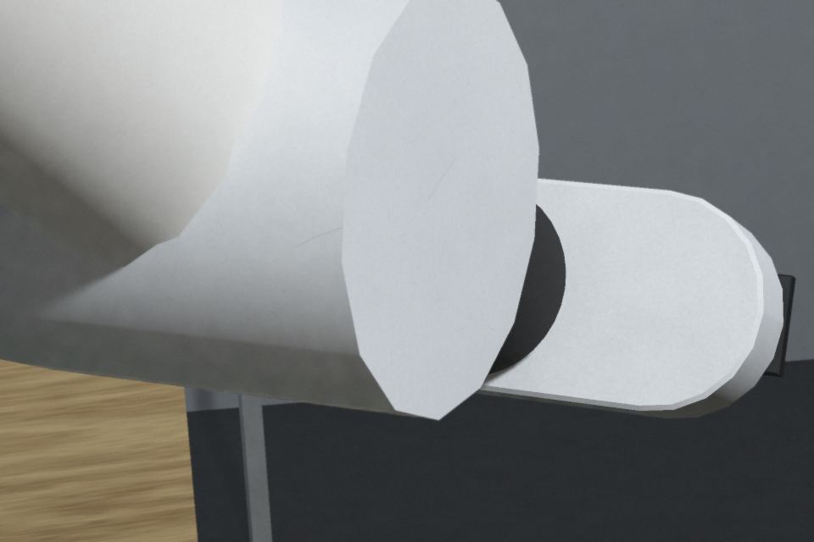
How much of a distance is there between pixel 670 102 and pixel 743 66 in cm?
15.6

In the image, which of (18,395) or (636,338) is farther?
(18,395)

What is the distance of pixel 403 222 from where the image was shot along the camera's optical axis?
324 millimetres

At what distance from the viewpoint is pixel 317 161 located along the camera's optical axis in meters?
0.31

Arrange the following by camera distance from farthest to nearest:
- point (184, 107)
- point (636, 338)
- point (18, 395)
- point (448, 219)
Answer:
point (18, 395) → point (636, 338) → point (448, 219) → point (184, 107)

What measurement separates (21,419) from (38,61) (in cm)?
62.4

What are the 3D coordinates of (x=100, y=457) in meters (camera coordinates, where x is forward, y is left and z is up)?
(0.908, 0.134, -0.082)

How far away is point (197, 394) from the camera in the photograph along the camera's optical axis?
4070mm

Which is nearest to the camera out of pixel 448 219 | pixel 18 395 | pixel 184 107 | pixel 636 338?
pixel 184 107

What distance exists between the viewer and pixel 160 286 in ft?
1.07

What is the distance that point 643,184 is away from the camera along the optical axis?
4043 millimetres

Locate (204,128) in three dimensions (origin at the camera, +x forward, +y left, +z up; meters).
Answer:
(0.310, 0.030, 0.021)

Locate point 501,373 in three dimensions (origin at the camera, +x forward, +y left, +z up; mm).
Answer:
(463, -21, -23)

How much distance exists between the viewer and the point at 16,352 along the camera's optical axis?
0.36 m

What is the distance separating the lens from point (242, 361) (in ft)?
1.08

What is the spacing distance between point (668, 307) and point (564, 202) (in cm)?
3.4

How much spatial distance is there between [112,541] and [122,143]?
637 mm

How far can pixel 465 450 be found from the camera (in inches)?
149.66

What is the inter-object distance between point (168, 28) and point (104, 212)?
3.3 cm

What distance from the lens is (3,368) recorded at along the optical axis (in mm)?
887

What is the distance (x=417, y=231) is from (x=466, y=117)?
24 millimetres

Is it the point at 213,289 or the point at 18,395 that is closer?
the point at 213,289
